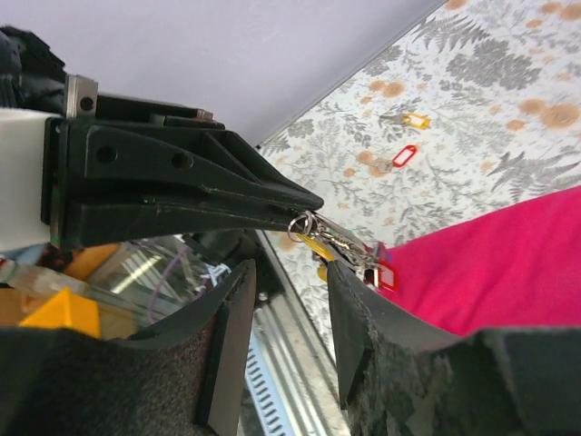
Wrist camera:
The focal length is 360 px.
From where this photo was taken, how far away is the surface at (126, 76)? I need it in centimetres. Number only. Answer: 64.6
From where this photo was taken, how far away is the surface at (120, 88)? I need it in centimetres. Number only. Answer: 65.4
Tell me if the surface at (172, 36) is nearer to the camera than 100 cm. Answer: yep
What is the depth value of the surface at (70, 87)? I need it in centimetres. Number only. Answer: 14.7
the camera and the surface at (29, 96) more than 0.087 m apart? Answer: yep
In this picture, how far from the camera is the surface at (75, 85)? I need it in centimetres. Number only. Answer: 14.6
